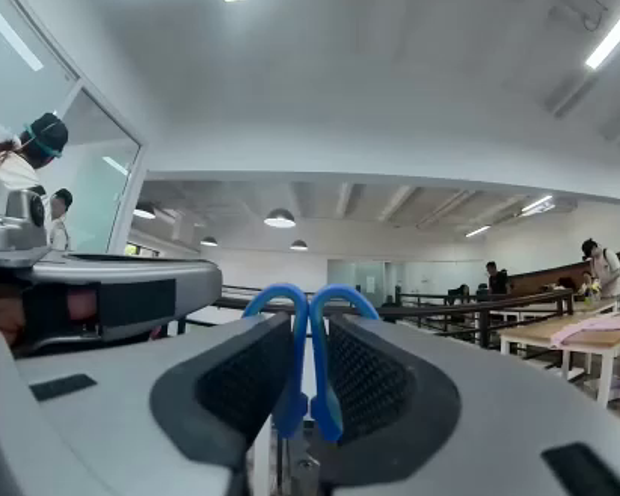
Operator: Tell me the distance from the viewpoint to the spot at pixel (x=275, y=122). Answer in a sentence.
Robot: That's 7.3 ft.
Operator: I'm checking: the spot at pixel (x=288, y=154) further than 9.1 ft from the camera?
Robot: no
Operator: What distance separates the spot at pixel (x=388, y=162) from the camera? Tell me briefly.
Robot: Close to 6.7 ft.
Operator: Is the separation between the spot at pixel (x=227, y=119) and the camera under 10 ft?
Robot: yes
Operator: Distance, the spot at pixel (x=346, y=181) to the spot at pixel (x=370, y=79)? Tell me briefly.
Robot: roughly 4.7 ft
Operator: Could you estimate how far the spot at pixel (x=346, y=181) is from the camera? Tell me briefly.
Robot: 7.2 ft from the camera.
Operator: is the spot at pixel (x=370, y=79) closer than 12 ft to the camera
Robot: yes
